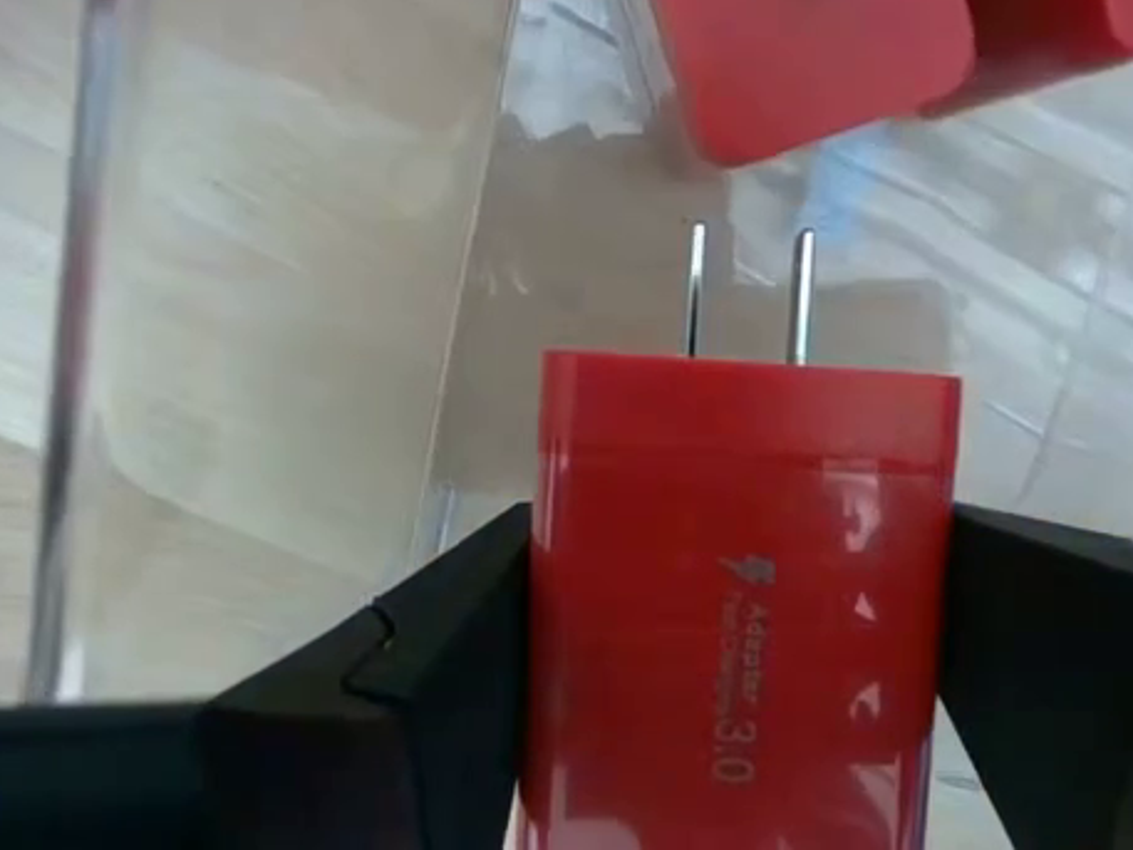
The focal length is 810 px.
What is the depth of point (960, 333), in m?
0.153
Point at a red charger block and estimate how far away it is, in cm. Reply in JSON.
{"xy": [745, 605], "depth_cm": 8.3}
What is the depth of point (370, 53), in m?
0.126
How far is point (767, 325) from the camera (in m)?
0.147
